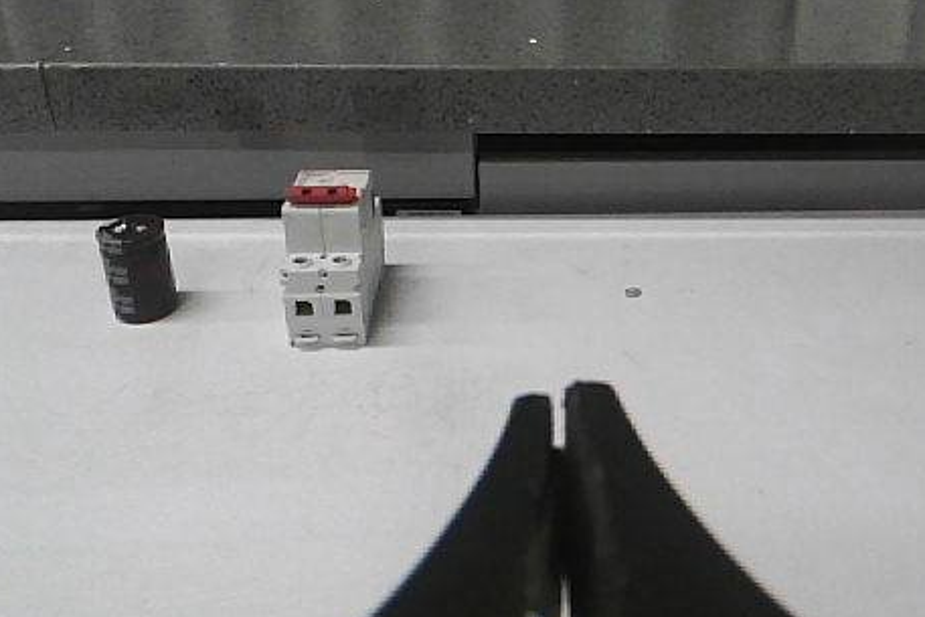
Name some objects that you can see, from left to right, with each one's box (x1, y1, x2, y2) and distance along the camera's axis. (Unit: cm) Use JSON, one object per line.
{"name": "black cylinder", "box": [97, 214, 178, 324], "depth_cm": 47.0}
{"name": "white and red box", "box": [281, 170, 385, 350], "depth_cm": 44.8}

